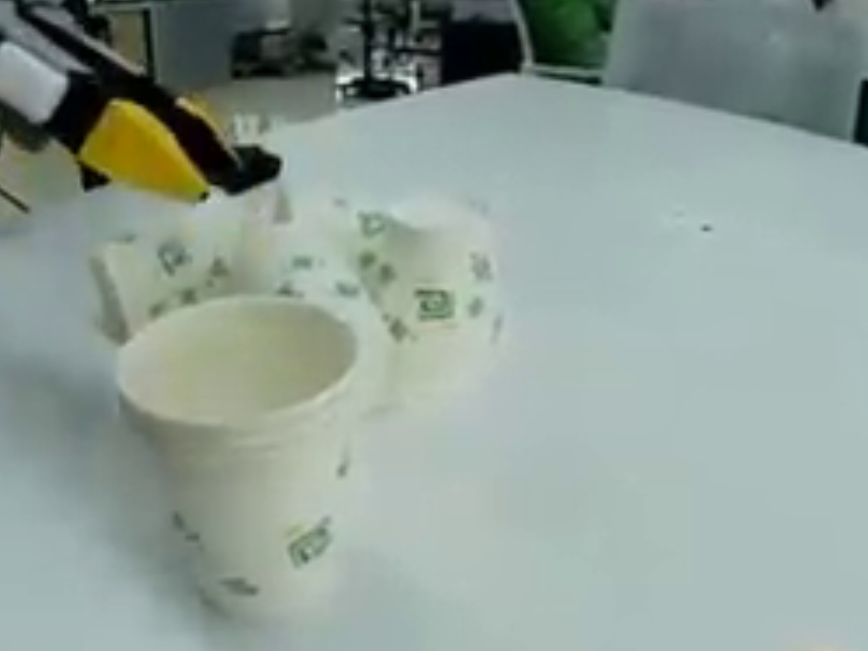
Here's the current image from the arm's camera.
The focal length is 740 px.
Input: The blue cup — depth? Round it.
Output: I can't spot any blue cup.
Input: Where in the image do you see the lone cup, and how far from the camera (in inches)?
Output: (246, 449), 8 in
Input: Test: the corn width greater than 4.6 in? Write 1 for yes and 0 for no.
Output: I'd need a view that shows the corn, and this one doesn't.
